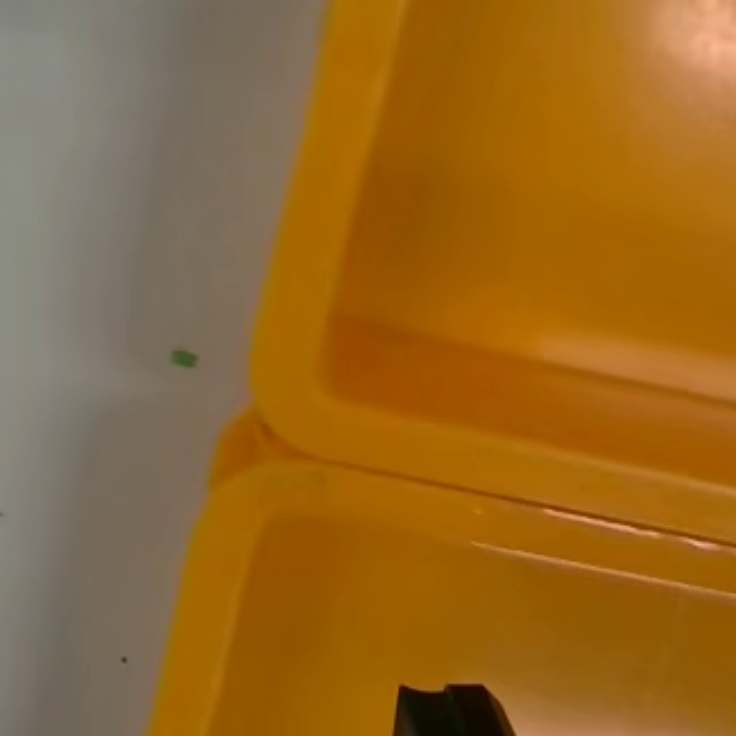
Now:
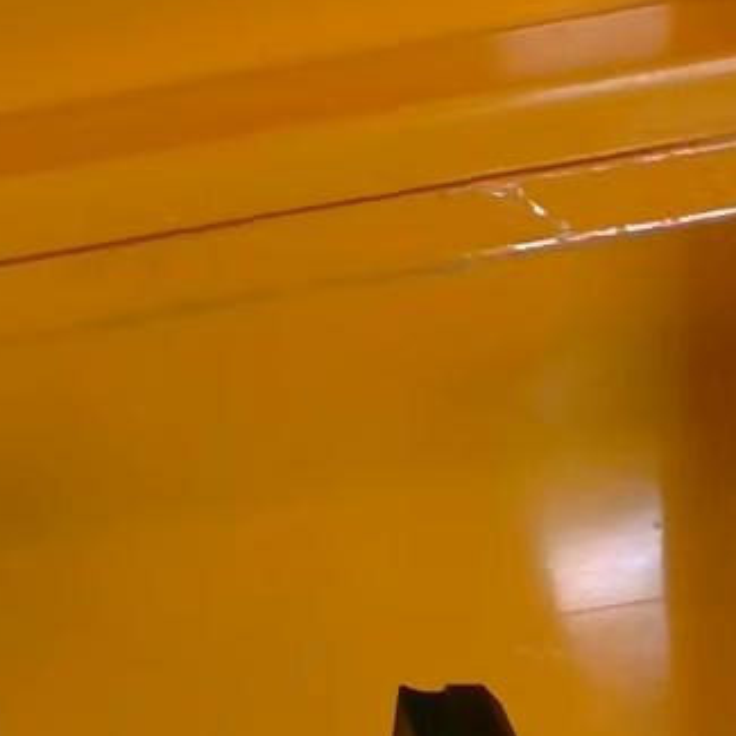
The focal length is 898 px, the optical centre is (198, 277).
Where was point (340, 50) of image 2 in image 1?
out of view
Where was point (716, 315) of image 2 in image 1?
out of view
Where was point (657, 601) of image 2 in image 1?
out of view
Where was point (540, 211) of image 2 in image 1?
out of view
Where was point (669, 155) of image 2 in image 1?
out of view
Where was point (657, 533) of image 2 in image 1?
out of view
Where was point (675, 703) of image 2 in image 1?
out of view
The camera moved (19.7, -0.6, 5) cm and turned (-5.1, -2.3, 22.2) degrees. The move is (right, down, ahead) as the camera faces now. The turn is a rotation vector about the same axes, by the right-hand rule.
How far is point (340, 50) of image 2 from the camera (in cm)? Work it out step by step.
Match in image 1: out of view, so can't triangulate
Depth by eye ≈ 21.8 cm
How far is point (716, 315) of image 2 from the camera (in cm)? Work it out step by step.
Match in image 1: out of view, so can't triangulate
Depth by eye ≈ 24.1 cm
